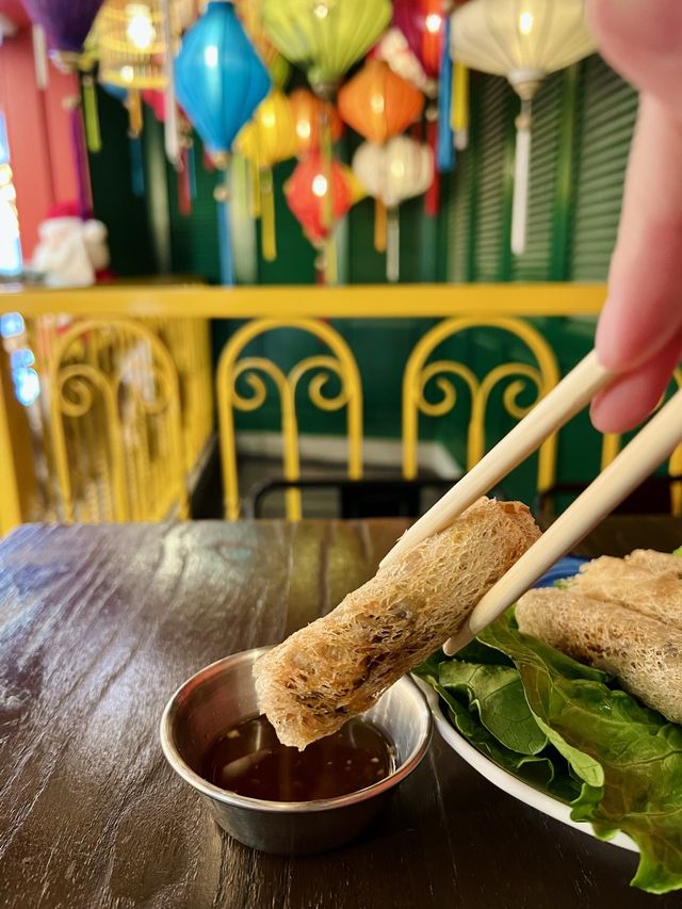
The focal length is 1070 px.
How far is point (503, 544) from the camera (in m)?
0.266
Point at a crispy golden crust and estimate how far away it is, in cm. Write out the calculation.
Location: (388, 622)
Edge pixels: (271, 720), (526, 509)
Span in pixels = sqrt((526 - 271)^2 + (720 - 509)^2) = 331 px
Actual span ≈ 8.0 cm
Depth = focal length * actual span / span in pixels = 1070 * 8.0 / 331 = 25.9 cm
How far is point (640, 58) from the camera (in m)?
0.181
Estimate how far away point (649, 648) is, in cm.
27.9
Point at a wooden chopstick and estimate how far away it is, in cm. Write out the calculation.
Location: (510, 449)
Edge pixels: (380, 564), (602, 366)
Span in pixels = sqrt((602 - 380)^2 + (564 - 366)^2) = 297 px
Actual span ≈ 6.8 cm
Depth = focal length * actual span / span in pixels = 1070 * 6.8 / 297 = 24.5 cm
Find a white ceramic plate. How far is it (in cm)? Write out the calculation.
Location: (508, 778)
Edge pixels: (412, 676), (638, 850)
Span in pixels = sqrt((638 - 412)^2 + (850 - 676)^2) = 285 px
Actual span ≈ 6.9 cm
Depth = focal length * actual span / span in pixels = 1070 * 6.9 / 285 = 25.9 cm
